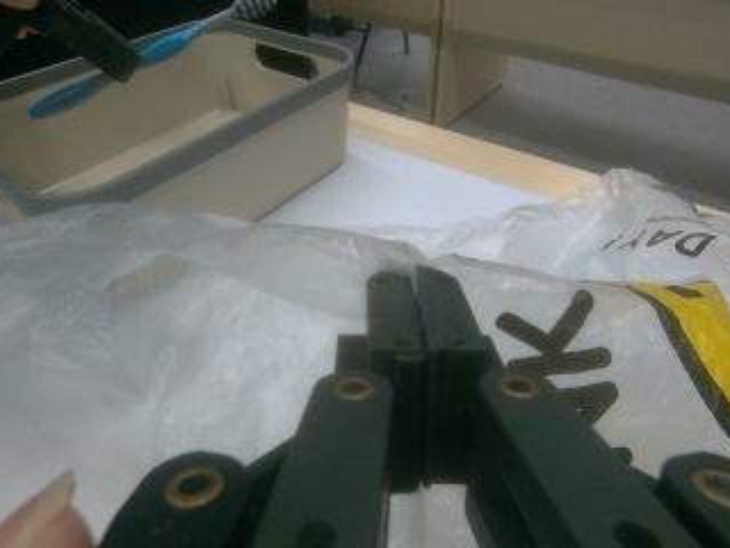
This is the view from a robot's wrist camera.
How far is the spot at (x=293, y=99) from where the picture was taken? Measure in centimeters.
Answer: Around 35 centimeters.
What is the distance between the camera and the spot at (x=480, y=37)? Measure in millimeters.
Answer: Around 1607 millimeters.
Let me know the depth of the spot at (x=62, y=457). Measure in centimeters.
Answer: Around 25 centimeters.
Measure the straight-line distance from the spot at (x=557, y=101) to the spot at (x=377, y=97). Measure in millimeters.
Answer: Around 768 millimeters.
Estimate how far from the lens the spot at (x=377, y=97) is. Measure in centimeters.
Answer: Around 215 centimeters.
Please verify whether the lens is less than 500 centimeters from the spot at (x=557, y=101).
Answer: Yes.
